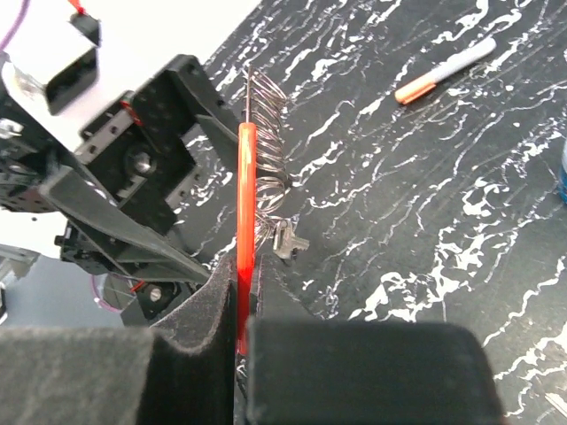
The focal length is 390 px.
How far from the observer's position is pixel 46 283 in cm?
72.5

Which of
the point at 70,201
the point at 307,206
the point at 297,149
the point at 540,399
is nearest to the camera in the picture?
the point at 70,201

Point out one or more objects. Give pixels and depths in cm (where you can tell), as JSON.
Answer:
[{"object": "orange-tipped white marker", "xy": [442, 71], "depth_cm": 45.7}, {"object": "small metal key", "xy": [287, 239]}]

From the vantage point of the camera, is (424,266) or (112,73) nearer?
(112,73)

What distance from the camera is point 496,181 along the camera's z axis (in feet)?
1.296

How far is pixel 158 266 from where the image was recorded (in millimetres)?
274

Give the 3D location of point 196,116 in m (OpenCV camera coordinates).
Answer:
(-0.067, -0.074, 0.292)

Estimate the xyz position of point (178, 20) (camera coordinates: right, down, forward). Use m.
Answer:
(-0.195, -0.355, 0.702)

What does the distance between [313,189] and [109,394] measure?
477mm

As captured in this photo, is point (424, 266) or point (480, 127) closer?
point (424, 266)

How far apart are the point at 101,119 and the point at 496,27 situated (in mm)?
460

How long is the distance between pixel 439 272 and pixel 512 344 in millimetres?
86

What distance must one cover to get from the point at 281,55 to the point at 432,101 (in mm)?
284

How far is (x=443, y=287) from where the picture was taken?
14.94 inches

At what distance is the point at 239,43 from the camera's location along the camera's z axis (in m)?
0.713

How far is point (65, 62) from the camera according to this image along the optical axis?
0.207 m

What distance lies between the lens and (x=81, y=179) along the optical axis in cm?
22.7

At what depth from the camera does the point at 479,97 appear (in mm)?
440
